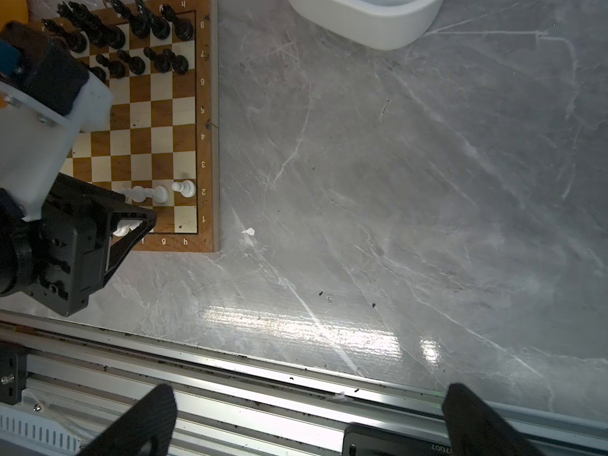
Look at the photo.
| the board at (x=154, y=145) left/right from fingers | left 6 inches |
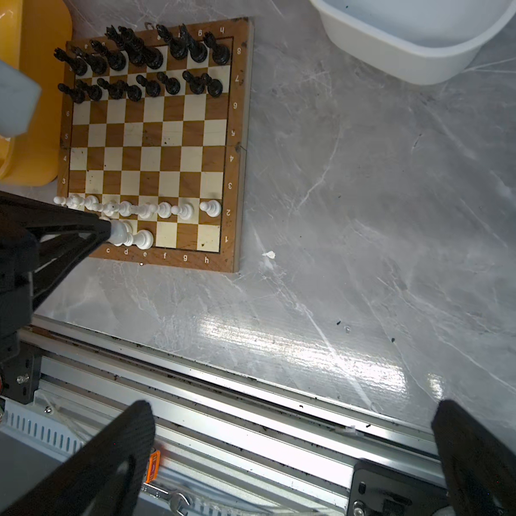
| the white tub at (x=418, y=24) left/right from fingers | right 5 inches |
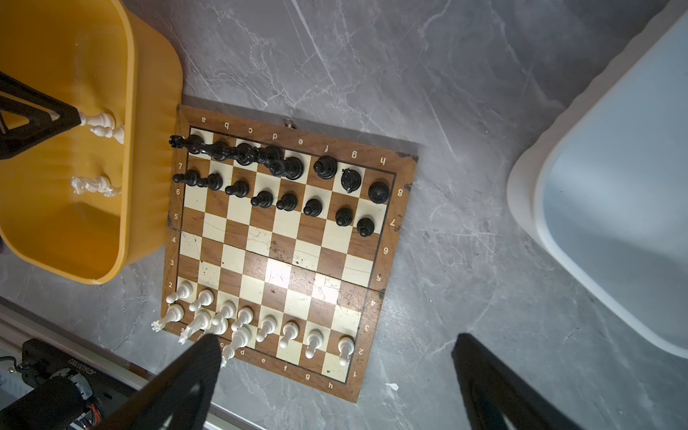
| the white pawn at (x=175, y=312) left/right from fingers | left 7 inches |
